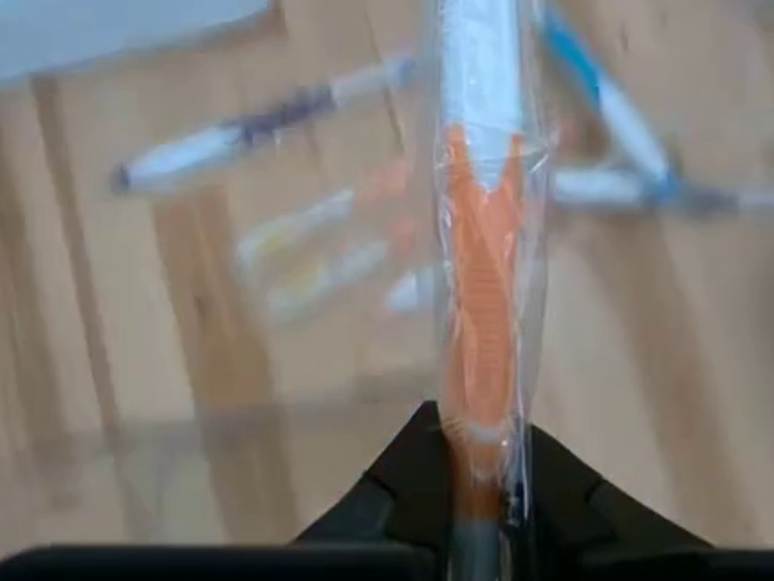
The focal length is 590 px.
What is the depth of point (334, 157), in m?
0.308
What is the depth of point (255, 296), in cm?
29.5
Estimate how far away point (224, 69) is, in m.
0.309
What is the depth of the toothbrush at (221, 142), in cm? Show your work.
Actual size ≈ 16.8 cm
Edge pixels: (118, 185), (414, 65)
Size in the image = √((414 − 118)² + (185 − 65)²) = 319 px
Distance from the camera = focal length × actual size ÷ size in the image = 590 × 16.8 ÷ 319 = 31.1 cm
